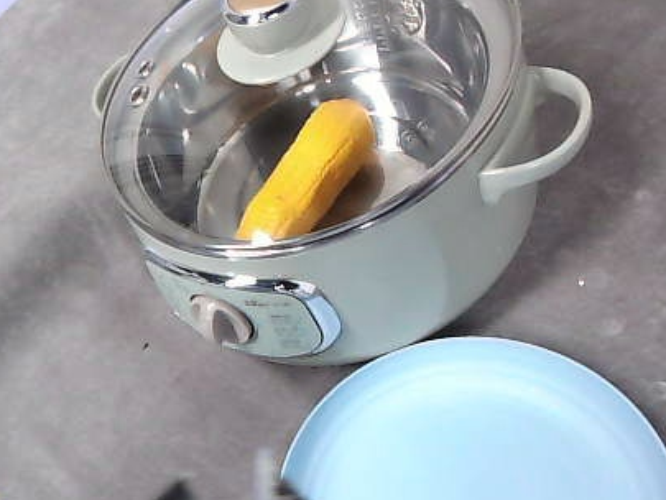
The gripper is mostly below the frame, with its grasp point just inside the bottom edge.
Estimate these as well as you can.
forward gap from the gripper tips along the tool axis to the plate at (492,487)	22.7 centimeters
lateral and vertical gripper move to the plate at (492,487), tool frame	right by 14.0 centimeters; down by 14.0 centimeters
